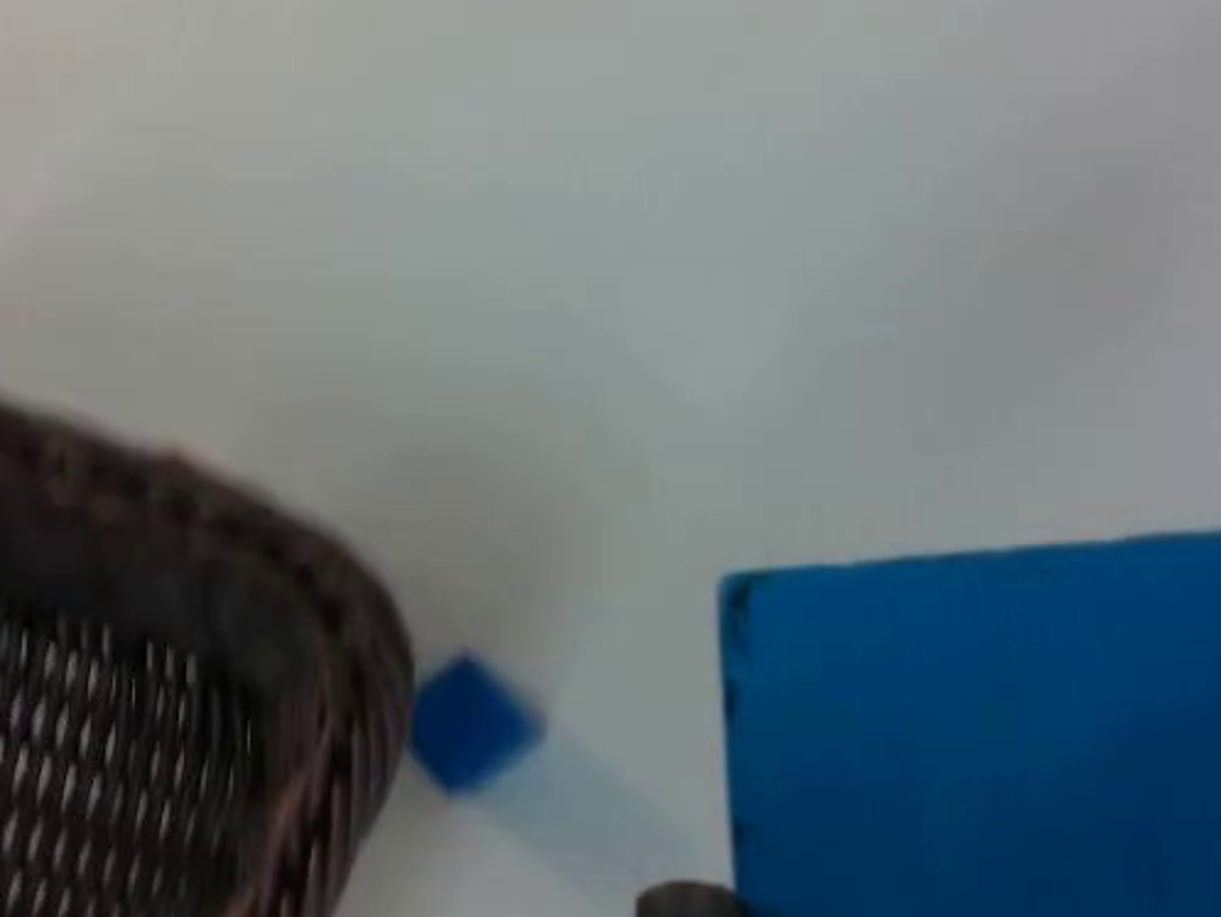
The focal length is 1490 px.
the small block seen at (469,722) distance from lens: 0.408 m
width of the small block seen at (469,722) in scene: 0.033 m
